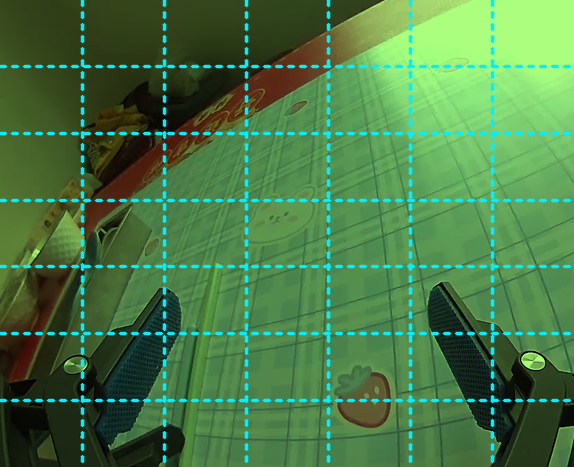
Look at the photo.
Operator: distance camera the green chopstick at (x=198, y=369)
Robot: ~7.7 inches
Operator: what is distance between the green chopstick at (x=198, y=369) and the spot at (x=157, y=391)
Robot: ~1.8 inches
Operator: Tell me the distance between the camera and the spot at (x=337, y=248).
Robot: ~7.6 inches
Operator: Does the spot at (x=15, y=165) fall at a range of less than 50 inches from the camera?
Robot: Yes
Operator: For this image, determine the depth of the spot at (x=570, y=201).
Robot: ~4.5 inches
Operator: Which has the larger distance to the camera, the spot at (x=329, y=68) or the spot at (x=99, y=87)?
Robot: The spot at (x=99, y=87)
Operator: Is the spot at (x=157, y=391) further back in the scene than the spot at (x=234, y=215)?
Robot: No
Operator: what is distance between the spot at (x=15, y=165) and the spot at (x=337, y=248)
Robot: ~44.1 inches
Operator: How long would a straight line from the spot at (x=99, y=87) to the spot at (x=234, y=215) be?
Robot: ~52.1 inches
